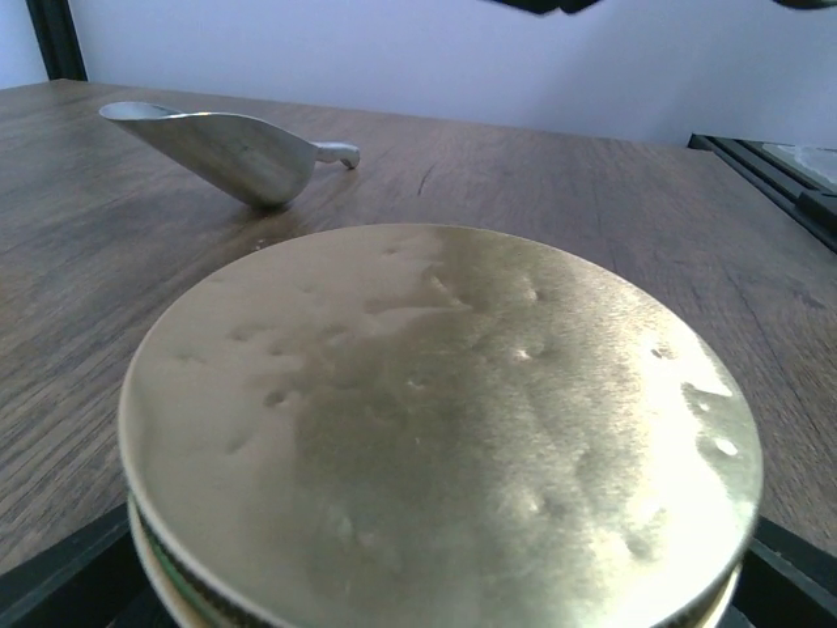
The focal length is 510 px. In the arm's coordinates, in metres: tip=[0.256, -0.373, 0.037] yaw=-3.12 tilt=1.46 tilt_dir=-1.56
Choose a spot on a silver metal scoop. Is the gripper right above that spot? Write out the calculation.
Silver metal scoop: pixel (245, 156)
Going straight down, the gripper lands at: (427, 505)
Offset right in the picture ≈ -0.091 m
Offset up in the picture ≈ 0.199 m
Picture right, in the arm's axes = (cos(yaw), sin(yaw)) = (cos(-3.12), sin(-3.12)) = (-1.000, -0.022)
Picture up, in the arm's axes = (-sin(yaw), cos(yaw)) = (0.022, -1.000)
Move = offset right · picture right + offset up · picture up = -0.091 · (-1.000, -0.022) + 0.199 · (0.022, -1.000) = (0.095, -0.197) m
New position = tip + move = (0.256, -0.373) + (0.095, -0.197) = (0.351, -0.570) m
Distance to move = √(0.095² + (-0.197)²) = 0.219 m
Lined up (within 0.02 m)? 0.219 ≥ 0.02, so no
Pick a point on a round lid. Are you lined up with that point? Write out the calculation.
Round lid: pixel (406, 425)
Going straight down, the gripper lands at: (427, 505)
Offset right in the picture ≈ -0.005 m
Offset up in the picture ≈ -0.016 m, ignoring height (the point only appears above the landing spot because of the viewpoint)
Picture right, in the arm's axes = (cos(yaw), sin(yaw)) = (cos(-3.12), sin(-3.12)) = (-1.000, -0.022)
Picture up, in the arm's axes = (-sin(yaw), cos(yaw)) = (0.022, -1.000)
Move = offset right · picture right + offset up · picture up = -0.005 · (-1.000, -0.022) + (-0.016) · (0.022, -1.000) = (0.005, 0.016) m
New position = tip + move = (0.256, -0.373) + (0.005, 0.016) = (0.261, -0.357) m
Distance to move = √(0.005² + 0.016²) = 0.017 m
Lined up (within 0.02 m)? 0.017 < 0.02, so yes
